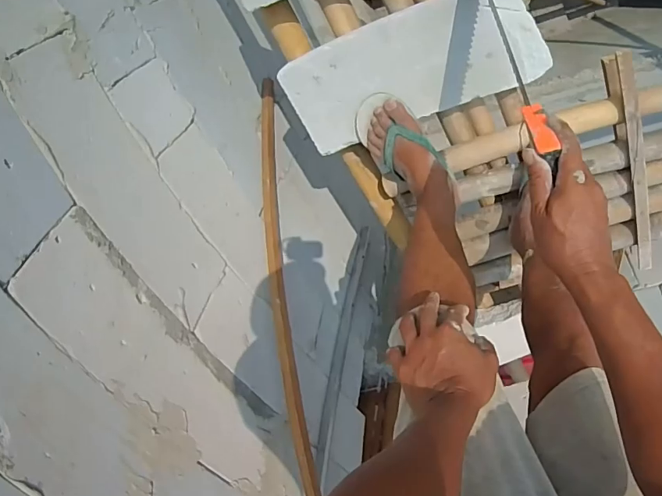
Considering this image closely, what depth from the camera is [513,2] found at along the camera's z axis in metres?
0.71

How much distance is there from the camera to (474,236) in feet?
3.25

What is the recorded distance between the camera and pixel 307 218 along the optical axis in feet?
4.38

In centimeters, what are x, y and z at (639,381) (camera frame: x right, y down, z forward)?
(24.0, 10.3, 31.1)

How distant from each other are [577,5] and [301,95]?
2.95 meters

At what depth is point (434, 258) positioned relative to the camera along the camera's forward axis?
68.9cm

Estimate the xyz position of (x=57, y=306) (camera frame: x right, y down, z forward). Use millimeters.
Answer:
(-403, 62, 610)

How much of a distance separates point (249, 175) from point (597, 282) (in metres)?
0.91

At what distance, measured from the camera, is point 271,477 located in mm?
836

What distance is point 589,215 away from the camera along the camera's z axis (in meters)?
0.39

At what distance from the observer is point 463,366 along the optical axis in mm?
476

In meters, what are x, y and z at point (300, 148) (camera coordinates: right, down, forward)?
(-0.100, -0.297, 1.426)

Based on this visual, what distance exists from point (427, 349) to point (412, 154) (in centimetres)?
43.6

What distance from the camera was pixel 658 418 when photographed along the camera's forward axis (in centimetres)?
28.8

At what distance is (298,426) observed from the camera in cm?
85.4
